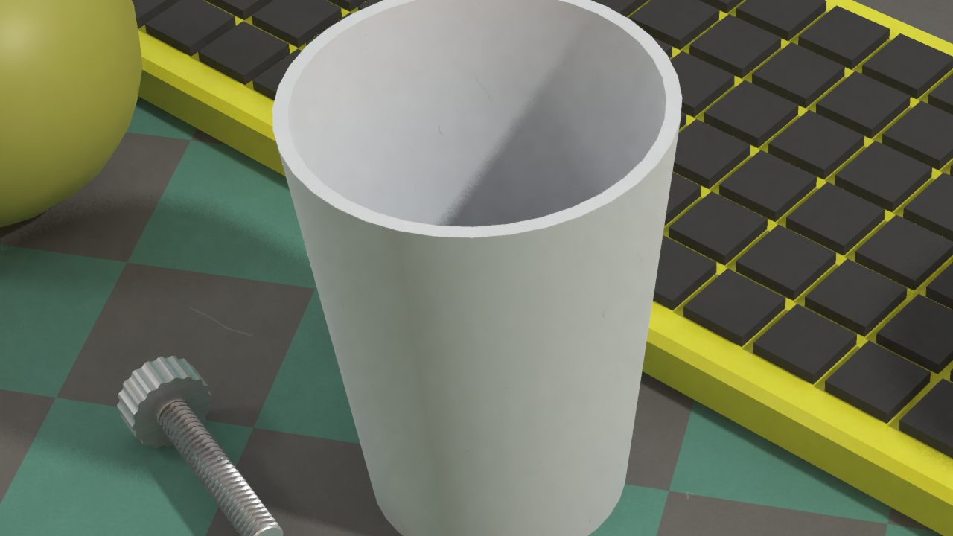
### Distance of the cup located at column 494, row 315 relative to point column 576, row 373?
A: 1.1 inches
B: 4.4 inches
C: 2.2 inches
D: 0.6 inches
A

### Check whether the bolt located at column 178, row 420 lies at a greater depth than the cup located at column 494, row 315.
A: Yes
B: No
A

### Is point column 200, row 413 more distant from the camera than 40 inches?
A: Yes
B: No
B

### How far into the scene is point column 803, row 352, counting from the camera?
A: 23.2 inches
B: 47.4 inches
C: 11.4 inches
A

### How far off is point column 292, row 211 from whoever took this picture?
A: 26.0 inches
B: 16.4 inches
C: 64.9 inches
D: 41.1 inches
A

